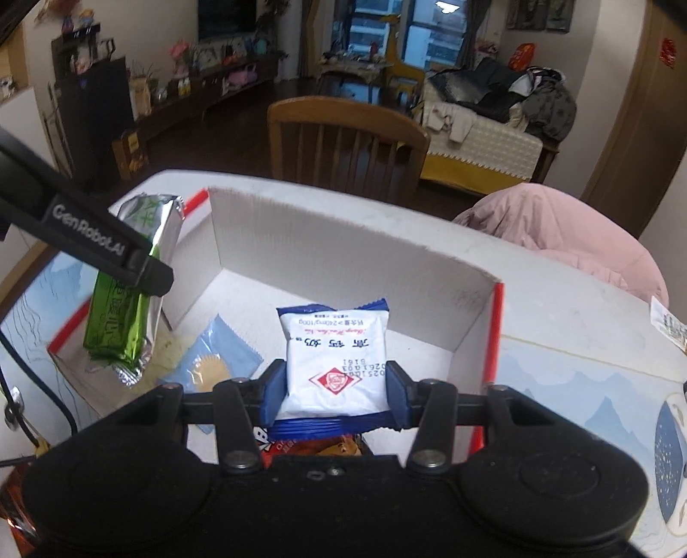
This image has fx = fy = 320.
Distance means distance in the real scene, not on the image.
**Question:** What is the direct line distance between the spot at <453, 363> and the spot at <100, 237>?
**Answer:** Around 11.5 inches

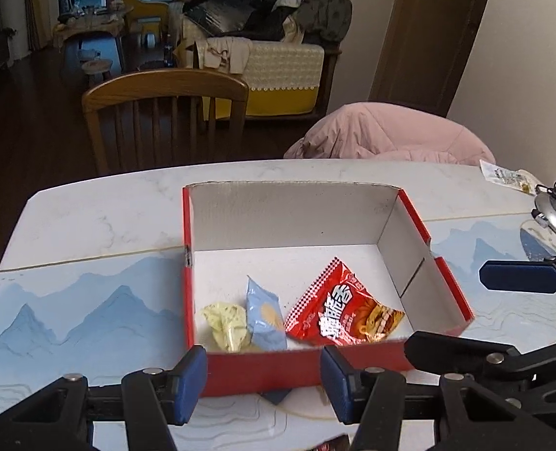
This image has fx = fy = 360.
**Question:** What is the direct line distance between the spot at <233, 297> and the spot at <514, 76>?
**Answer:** Around 45.5 inches

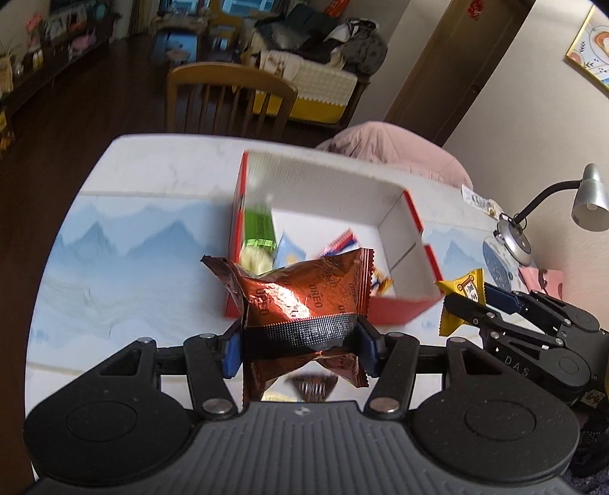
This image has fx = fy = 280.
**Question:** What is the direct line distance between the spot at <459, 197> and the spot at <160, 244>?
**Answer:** Around 32.5 inches

